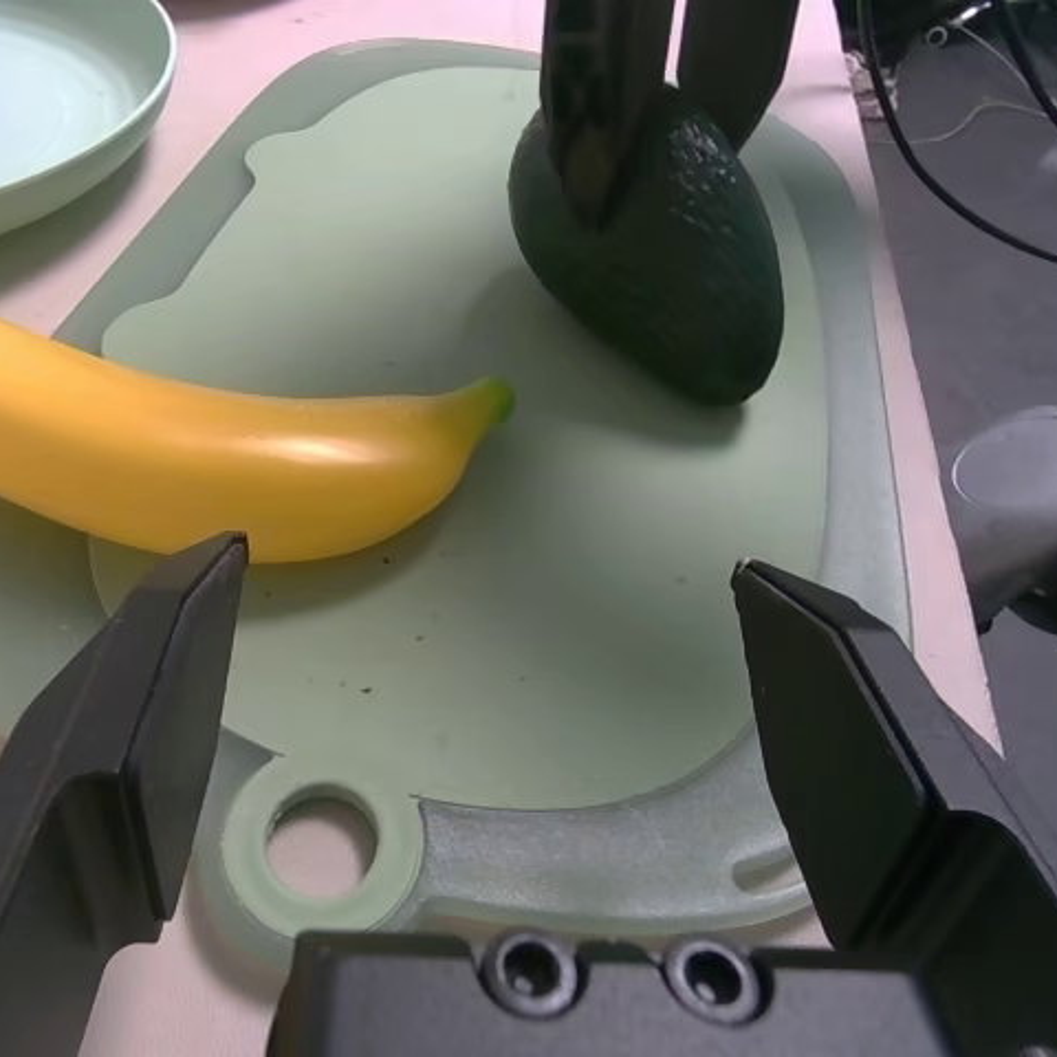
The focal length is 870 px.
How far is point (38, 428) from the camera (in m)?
0.167
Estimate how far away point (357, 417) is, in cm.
18.2
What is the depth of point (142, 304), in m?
0.237
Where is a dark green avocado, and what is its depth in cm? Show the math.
Location: (674, 280)
Edge pixels: (539, 278), (772, 231)
Size in pixels = sqrt((772 - 539)^2 + (278 - 231)^2) = 238 px
Physical size: about 5.9 cm
Depth = focal length * physical size / size in pixels = 870 * 5.9 / 238 = 21.6 cm
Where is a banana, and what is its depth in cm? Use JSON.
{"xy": [157, 463], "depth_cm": 16.6}
